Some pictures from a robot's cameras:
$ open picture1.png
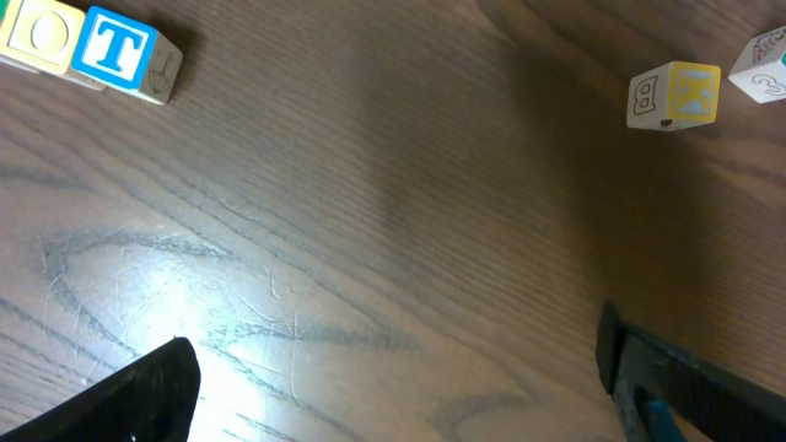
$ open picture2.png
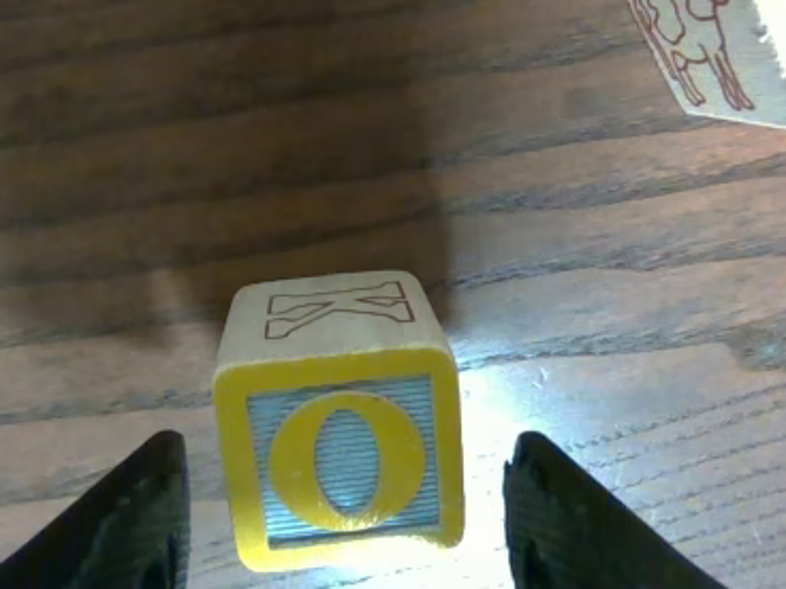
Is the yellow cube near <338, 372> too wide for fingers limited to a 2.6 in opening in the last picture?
No.

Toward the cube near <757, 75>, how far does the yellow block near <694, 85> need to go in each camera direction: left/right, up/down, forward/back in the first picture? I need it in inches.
2 in right, 0 in up and 1 in forward.

